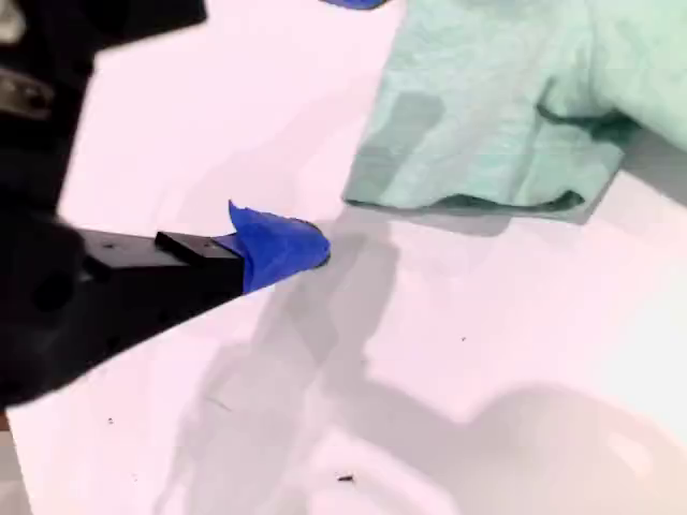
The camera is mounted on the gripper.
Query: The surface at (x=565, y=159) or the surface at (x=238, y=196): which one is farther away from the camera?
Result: The surface at (x=238, y=196)
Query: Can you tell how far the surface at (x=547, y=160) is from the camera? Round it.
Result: 14 cm
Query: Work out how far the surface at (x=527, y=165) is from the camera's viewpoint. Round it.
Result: 14 cm
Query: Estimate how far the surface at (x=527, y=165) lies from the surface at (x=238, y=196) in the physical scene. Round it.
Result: 16 cm
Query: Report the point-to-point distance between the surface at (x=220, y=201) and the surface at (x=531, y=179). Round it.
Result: 18 cm
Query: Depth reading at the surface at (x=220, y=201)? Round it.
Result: 26 cm
